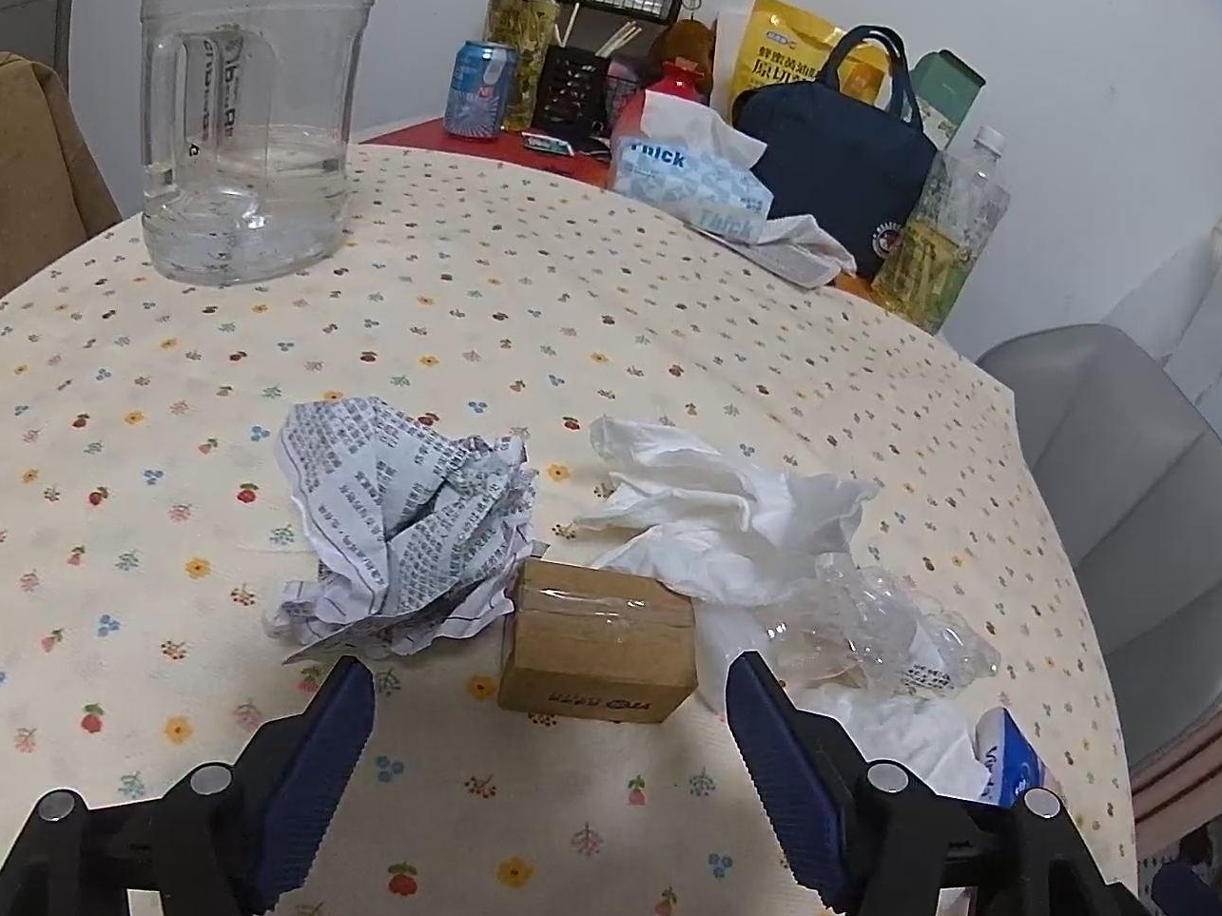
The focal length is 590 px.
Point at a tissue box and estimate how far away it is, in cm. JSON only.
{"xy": [690, 179], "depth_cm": 43.2}
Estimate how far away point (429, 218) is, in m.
0.35
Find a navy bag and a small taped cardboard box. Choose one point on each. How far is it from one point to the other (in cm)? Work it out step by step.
Navy bag: at (843, 150), depth ≈ 46.1 cm
Small taped cardboard box: at (595, 654), depth ≈ 13.5 cm
Difference in the image plane ≈ 49.9 cm
Depth difference = 46.1 - 13.5 = 32.6 cm
Straight-line distance = √(difference in the image plane² + depth difference²) = √(49.9² + 32.6²) = 59.6 cm
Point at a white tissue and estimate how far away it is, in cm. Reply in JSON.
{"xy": [728, 512], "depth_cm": 15.8}
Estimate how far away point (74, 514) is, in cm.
14.8
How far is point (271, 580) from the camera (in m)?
0.15
